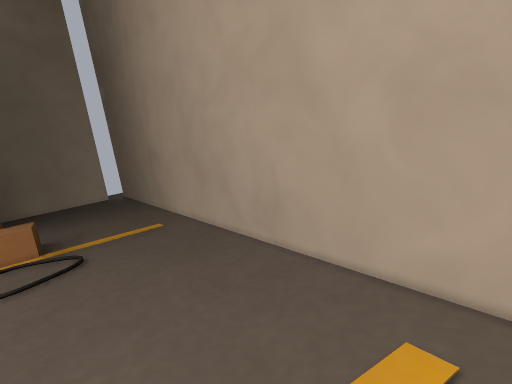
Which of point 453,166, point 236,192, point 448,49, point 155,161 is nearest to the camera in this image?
point 448,49

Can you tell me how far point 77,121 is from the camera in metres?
5.135

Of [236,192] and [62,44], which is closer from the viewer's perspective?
[236,192]

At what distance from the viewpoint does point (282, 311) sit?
101.7 centimetres

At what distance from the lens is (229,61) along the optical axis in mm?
1650

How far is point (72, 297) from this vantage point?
4.663ft

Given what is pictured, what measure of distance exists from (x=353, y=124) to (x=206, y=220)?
1592 millimetres

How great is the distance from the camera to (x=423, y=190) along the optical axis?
3.001 feet

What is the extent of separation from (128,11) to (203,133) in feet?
5.632

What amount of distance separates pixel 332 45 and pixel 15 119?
207.85 inches

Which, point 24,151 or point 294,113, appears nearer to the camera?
point 294,113

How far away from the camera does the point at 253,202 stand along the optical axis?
1762 mm

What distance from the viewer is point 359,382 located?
672 mm

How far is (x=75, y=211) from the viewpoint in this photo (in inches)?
179.14

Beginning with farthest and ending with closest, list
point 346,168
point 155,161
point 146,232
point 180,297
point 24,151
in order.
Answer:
point 24,151
point 155,161
point 146,232
point 180,297
point 346,168

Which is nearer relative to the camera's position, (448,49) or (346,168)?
(448,49)

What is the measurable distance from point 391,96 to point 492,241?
1.516 ft

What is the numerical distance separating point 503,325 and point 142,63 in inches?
121.54

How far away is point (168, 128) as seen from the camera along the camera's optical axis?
2718 millimetres

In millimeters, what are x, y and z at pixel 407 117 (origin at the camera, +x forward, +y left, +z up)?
(907, -425, 209)

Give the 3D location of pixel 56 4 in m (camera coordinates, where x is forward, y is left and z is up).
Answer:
(4.923, 3.038, 2.856)

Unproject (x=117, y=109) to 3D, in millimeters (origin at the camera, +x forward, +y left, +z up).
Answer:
(4383, 1878, 1119)

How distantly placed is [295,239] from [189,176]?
1.301 meters
